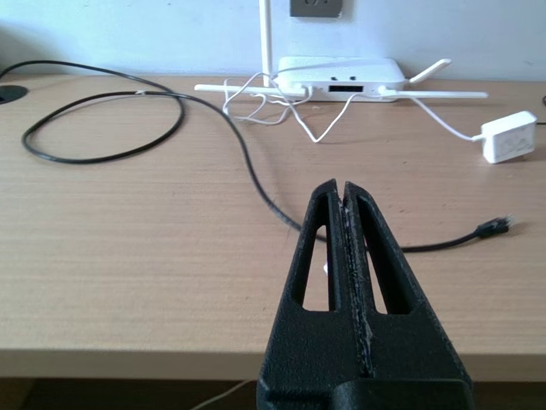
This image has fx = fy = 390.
Weighing the point at (484, 206) against the point at (267, 147) for camera distance, the nearer is the point at (484, 206).
As the crow flies, the point at (239, 312) to the point at (267, 147) is 10 inches.
In camera coordinates, the point at (125, 168) has a depth of 18 inches.
As the crow flies, the point at (245, 152) to the point at (20, 325) is 11 inches.
